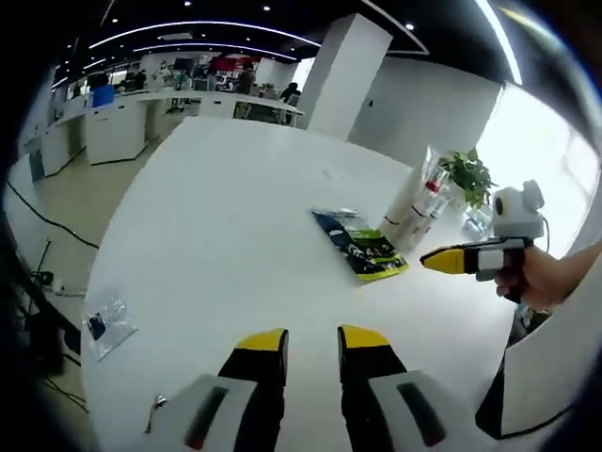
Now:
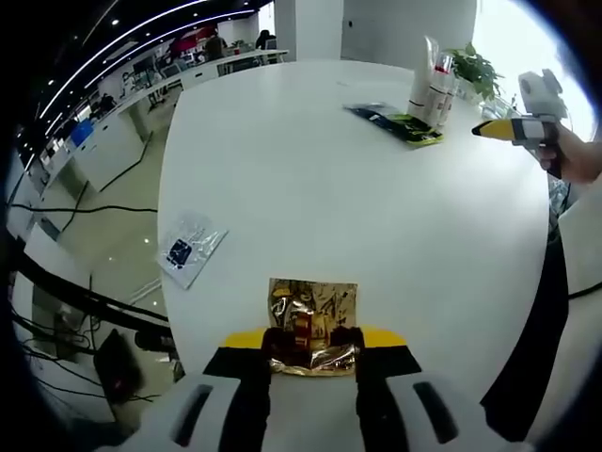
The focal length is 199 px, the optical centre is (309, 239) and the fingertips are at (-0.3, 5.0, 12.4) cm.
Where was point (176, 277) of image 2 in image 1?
[91, 345]
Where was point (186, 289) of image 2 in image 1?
[98, 361]
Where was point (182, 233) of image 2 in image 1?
[103, 307]
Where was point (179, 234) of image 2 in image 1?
[101, 307]
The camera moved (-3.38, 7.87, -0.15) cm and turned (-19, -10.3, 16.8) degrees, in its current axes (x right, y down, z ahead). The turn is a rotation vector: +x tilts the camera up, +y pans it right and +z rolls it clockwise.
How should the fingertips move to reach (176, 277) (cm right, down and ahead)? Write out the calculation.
Same point in image 1: (91, 345)
Lens distortion: too large to triangulate
Depth by eye ≈ 13.8 cm
Right of the camera ≈ -11.3 cm
Down from the camera ≈ 3.2 cm
Offset = (right, down, depth) − fingertips = (-11.3, 3.2, 13.8) − (-0.3, 5.0, 12.4) = (-11.0, -1.8, 1.4) cm
Between the fingers? no
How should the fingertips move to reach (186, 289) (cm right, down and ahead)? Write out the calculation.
Same point in image 1: (98, 361)
Lens distortion: too large to triangulate
Depth by eye ≈ 13.4 cm
Right of the camera ≈ -9.9 cm
Down from the camera ≈ 4.0 cm
Offset = (right, down, depth) − fingertips = (-9.9, 4.0, 13.4) − (-0.3, 5.0, 12.4) = (-9.6, -1.0, 1.0) cm
Between the fingers? no
